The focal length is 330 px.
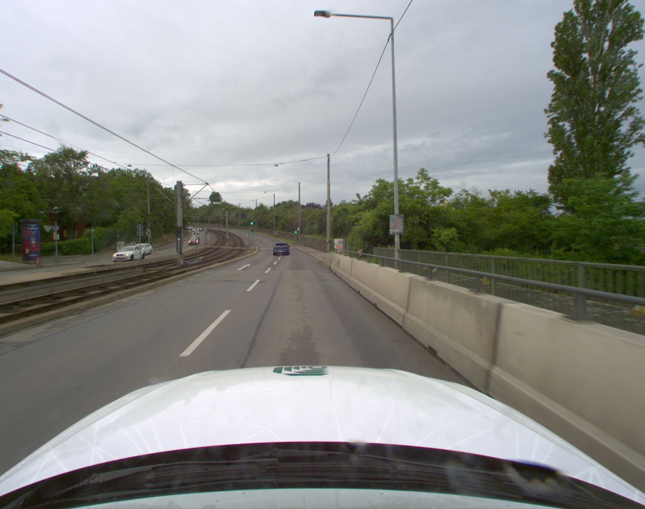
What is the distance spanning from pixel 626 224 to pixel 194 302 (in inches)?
1009

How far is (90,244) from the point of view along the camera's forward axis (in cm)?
4742

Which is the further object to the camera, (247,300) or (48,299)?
(48,299)

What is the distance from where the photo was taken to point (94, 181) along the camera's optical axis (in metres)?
52.7

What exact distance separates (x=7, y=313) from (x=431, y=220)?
23140mm

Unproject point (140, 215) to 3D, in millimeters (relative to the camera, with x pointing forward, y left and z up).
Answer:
(58089, 33658, 6973)

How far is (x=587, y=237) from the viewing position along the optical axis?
2651 cm

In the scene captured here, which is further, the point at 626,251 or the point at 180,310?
the point at 626,251

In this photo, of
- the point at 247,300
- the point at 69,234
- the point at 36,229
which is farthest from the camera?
the point at 69,234

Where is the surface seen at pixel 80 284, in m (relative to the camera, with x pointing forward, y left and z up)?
(12.07, 9.35, -1.16)

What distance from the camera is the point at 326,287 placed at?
11197 mm

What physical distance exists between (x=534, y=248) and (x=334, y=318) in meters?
26.8

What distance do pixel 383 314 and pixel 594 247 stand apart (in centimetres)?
2807

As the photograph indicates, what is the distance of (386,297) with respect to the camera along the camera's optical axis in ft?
23.9

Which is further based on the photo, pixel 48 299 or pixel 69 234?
pixel 69 234

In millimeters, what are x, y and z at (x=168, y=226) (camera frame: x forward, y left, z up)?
(76800, 37279, 6524)

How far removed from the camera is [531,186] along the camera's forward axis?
29.4 metres

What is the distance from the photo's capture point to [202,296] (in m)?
9.15

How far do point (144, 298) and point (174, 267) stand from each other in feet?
47.6

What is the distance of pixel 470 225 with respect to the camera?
88.2 ft

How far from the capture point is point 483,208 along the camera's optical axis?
93.8 ft

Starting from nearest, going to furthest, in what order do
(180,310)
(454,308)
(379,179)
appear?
(454,308) → (180,310) → (379,179)

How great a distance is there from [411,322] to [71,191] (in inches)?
2449
